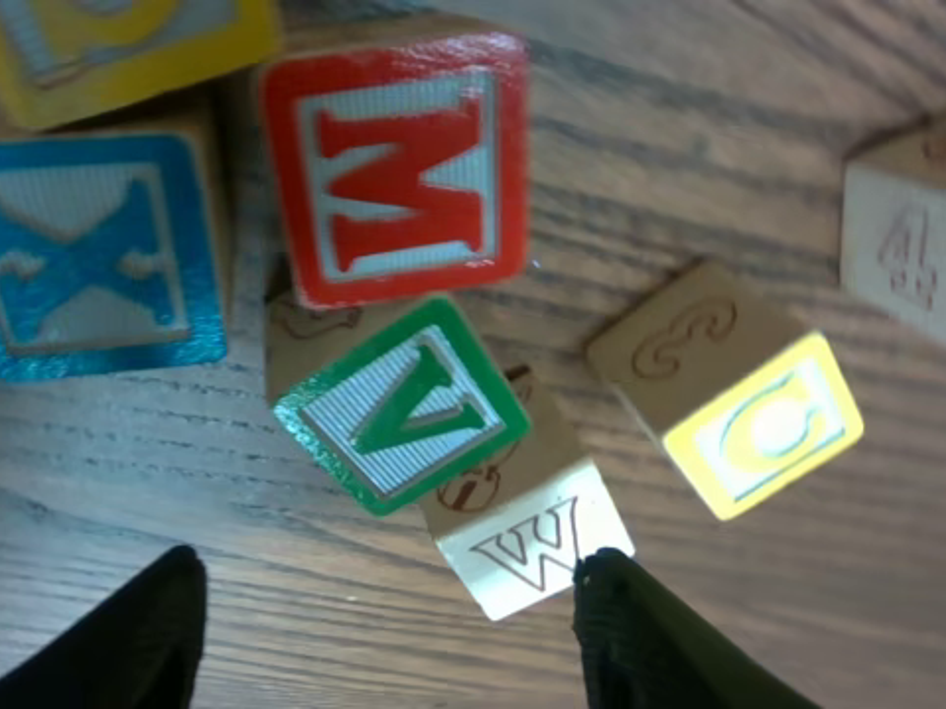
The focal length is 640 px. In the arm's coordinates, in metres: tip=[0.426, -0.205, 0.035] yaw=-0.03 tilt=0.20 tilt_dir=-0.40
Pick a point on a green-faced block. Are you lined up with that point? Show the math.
Green-faced block: pixel (395, 402)
Going straight down, the gripper lands at: (370, 529)
Gap right in the picture ≈ 0.004 m
Gap up in the picture ≈ 0.025 m
Picture right, in the arm's axes = (cos(yaw), sin(yaw)) = (cos(-0.03), sin(-0.03)) = (1.000, -0.030)
Picture up, in the arm's axes = (-sin(yaw), cos(yaw)) = (0.030, 1.000)
Move = gap right × picture right + gap up × picture up = 0.004 × (1.000, -0.030) + 0.025 × (0.030, 1.000) = (0.005, 0.025) m
Goal = tip + move = (0.426, -0.205) + (0.005, 0.025) = (0.431, -0.180) m
Distance to move = √(0.005² + 0.025²) = 0.025 m
Lined up (within 0.02 m)? 0.025 ≥ 0.02, so no
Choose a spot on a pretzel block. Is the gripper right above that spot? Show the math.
Pretzel block: pixel (720, 367)
Going straight down, the gripper lands at: (370, 529)
Gap right in the picture ≈ 0.060 m
Gap up in the picture ≈ 0.023 m
Picture right, in the arm's axes = (cos(yaw), sin(yaw)) = (cos(-0.03), sin(-0.03)) = (1.000, -0.030)
Picture up, in the arm's axes = (-sin(yaw), cos(yaw)) = (0.030, 1.000)
Move = gap right × picture right + gap up × picture up = 0.060 × (1.000, -0.030) + 0.023 × (0.030, 1.000) = (0.061, 0.021) m
Goal = tip + move = (0.426, -0.205) + (0.061, 0.021) = (0.487, -0.184) m
Distance to move = √(0.061² + 0.021²) = 0.065 m
Lined up (within 0.02 m)? 0.065 ≥ 0.02, so no
